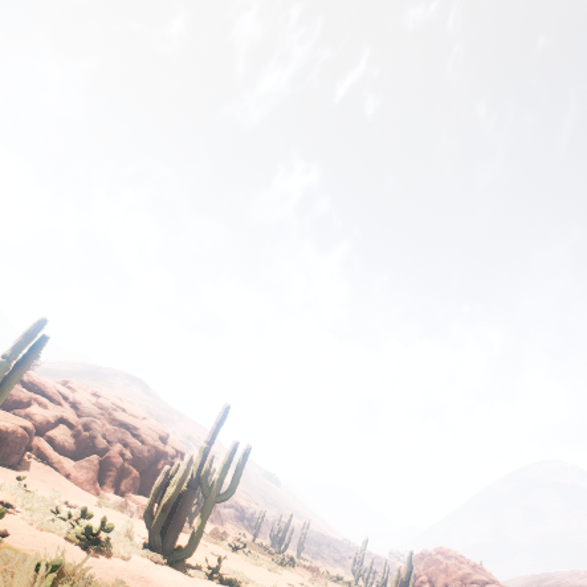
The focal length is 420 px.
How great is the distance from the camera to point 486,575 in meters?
27.5

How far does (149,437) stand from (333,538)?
5921cm

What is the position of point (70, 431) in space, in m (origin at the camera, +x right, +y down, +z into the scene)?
(-10.60, 6.69, 20.73)

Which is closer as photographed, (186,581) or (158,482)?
(186,581)

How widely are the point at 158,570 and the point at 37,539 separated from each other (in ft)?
8.66

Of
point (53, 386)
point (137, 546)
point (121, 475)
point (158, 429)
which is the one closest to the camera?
point (137, 546)

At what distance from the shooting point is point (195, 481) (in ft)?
36.1

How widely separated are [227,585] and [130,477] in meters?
11.6

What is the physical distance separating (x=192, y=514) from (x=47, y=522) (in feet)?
63.2

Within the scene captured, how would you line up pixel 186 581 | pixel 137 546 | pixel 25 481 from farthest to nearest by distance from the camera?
pixel 25 481, pixel 137 546, pixel 186 581

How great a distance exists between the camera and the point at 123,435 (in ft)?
70.9

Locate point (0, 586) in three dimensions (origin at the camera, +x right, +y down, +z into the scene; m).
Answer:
(-2.74, 2.77, 4.08)

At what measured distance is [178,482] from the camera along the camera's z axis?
1015 centimetres

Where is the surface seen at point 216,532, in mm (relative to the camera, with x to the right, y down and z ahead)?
(-4283, 13589, 24019)

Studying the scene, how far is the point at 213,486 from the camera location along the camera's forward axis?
35.3 ft

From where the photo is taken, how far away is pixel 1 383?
31.5 feet

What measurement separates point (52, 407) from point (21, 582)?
20.1m

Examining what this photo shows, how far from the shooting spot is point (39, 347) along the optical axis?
10.1m

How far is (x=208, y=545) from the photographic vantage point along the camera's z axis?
18.0 m

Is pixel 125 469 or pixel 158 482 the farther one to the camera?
pixel 125 469

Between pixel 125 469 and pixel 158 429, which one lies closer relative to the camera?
pixel 125 469

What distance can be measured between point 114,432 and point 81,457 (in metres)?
1.87

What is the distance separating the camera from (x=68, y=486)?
1642cm
